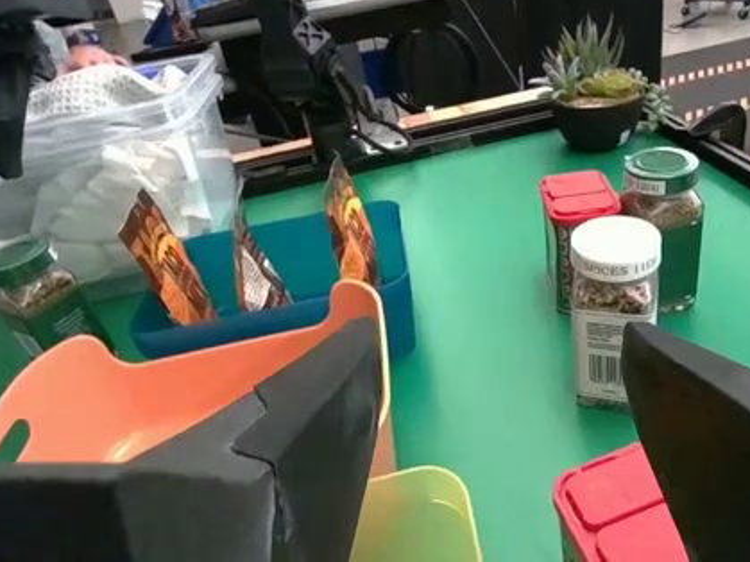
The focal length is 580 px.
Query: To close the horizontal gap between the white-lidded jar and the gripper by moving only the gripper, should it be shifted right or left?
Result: right
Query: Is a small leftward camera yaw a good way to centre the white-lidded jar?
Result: no
